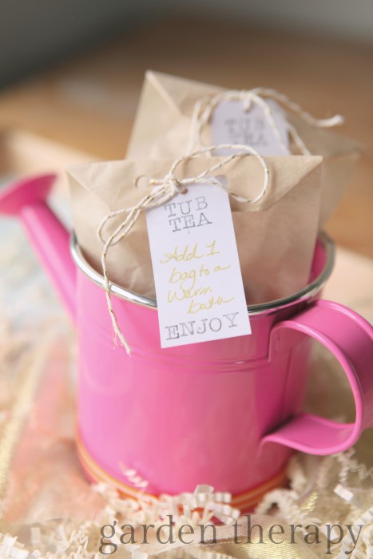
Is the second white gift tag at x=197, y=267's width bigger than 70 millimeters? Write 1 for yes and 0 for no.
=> 0
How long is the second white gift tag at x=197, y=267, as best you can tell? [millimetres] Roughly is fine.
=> approximately 64 millimeters
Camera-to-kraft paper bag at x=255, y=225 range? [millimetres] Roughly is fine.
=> approximately 412 millimeters
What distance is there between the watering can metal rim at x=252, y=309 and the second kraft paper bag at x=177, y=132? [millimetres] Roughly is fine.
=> approximately 112 millimeters
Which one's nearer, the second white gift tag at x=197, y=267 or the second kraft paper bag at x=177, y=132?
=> the second white gift tag
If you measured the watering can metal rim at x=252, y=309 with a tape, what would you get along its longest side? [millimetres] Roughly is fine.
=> approximately 105 millimeters
